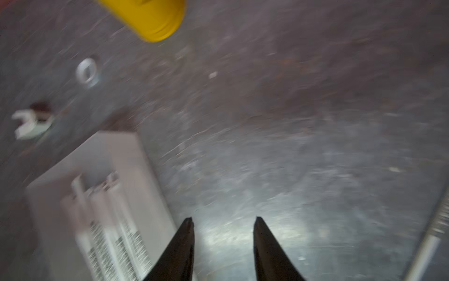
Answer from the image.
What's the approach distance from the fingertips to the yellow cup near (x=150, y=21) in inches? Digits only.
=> 8
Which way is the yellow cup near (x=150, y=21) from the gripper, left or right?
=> left
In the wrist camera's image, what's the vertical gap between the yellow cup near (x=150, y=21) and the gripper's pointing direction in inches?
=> up: 5
